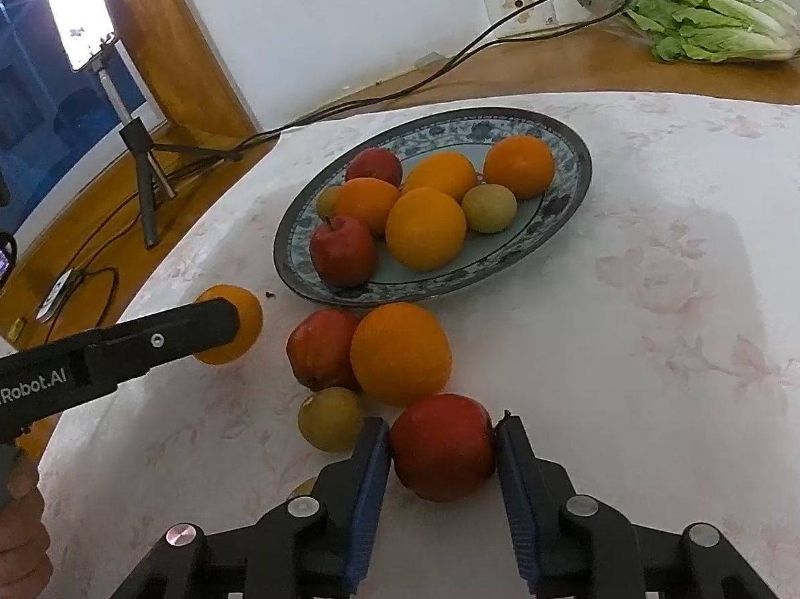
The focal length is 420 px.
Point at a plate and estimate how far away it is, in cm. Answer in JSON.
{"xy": [469, 130], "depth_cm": 25.2}
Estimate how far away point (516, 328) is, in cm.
15.7
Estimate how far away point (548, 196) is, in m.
0.19
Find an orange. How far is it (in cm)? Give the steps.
Position in the image: (402, 354)
Edge pixels: (354, 373), (444, 333)
Apparent size = √((444 − 354)² + (373 − 333)²) = 98 px
Physical size ≈ 3.2 cm
Distance = focal length × physical size ÷ apparent size = 420 × 3.2 ÷ 98 = 13.7 cm
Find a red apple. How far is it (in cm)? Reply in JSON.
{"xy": [442, 439], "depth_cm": 10.6}
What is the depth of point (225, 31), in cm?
35.2
